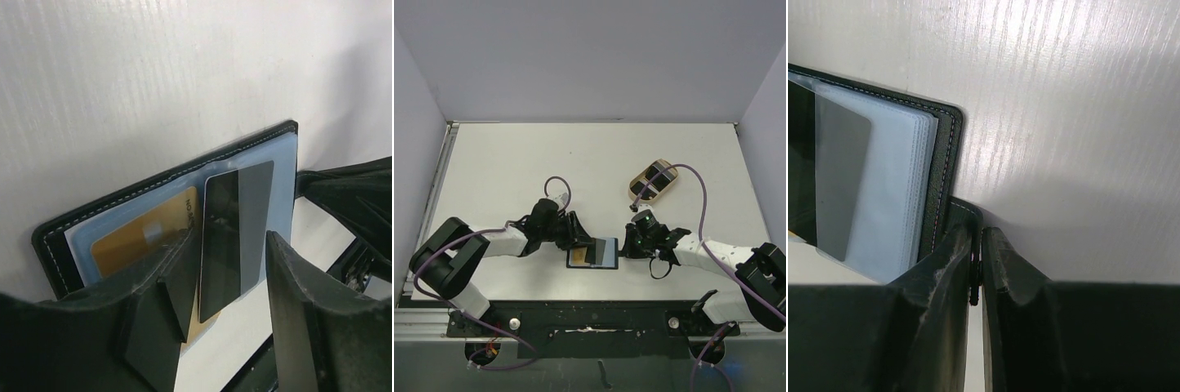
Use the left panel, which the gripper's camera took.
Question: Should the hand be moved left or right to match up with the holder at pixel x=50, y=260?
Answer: Left.

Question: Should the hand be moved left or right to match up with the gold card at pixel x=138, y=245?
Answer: Left.

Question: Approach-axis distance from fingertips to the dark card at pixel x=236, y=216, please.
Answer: Around 0.015 m.

